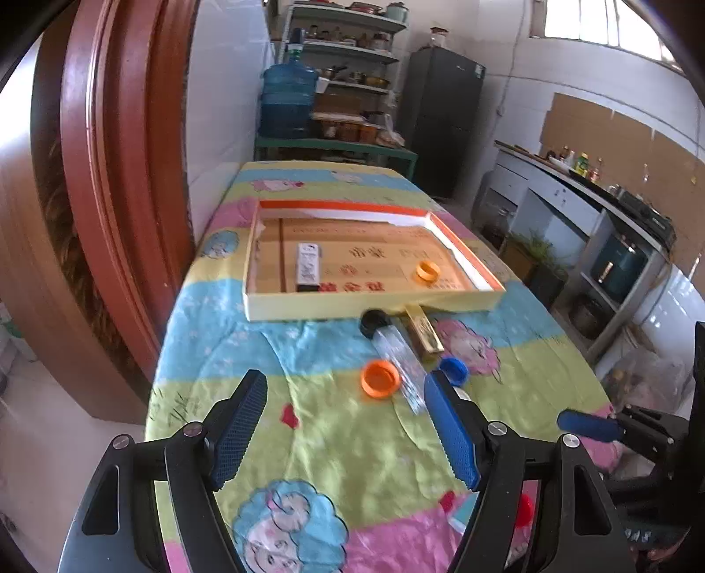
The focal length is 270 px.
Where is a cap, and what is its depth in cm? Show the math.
Location: (373, 319)
Opposite edges: (360, 331), (385, 312)
Size in the image = √((385 - 360)² + (331 - 312)²) = 31 px
Physical size ≈ 3.1 cm
Distance = focal length × physical size / size in the image = 270 × 3.1 / 31 = 27.0 cm
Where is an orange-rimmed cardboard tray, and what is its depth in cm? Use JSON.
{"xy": [373, 247], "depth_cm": 37.1}
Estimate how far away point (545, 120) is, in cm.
128.2
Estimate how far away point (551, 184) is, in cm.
100.2
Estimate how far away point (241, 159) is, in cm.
73.3
